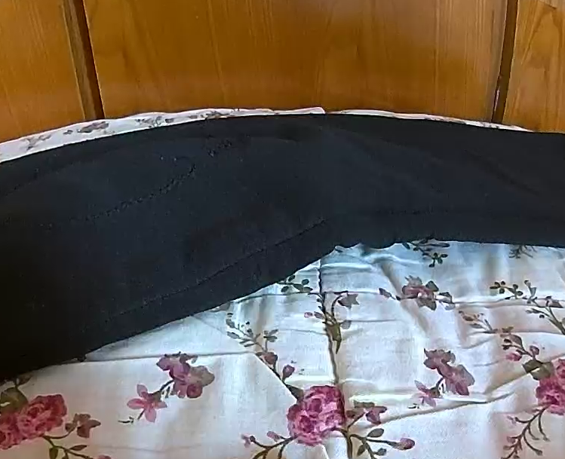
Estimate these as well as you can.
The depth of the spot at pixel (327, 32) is 38.8cm.
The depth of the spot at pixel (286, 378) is 14.7cm.
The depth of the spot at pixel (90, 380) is 13.8cm.
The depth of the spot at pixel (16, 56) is 34.9cm.
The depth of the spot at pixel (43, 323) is 13.9cm.
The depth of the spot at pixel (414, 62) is 40.9cm.
